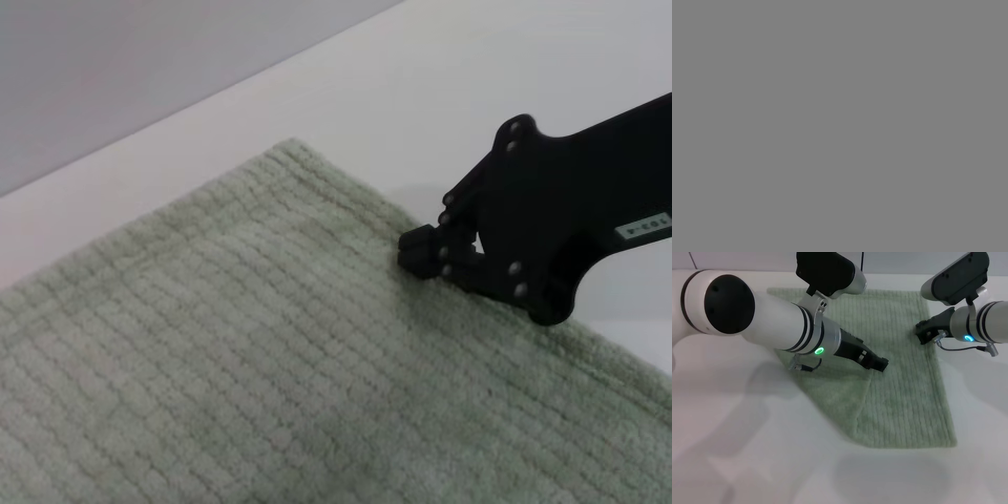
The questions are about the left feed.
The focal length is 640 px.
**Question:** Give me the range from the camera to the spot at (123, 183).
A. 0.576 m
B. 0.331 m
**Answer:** B. 0.331 m

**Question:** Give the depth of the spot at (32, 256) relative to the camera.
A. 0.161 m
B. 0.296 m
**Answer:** B. 0.296 m

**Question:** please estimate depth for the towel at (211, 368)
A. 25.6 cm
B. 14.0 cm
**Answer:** A. 25.6 cm

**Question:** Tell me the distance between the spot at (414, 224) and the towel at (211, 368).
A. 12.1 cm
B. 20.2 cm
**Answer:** A. 12.1 cm

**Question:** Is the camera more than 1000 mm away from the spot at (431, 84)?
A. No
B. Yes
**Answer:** A. No

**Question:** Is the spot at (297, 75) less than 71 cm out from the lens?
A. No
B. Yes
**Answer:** B. Yes

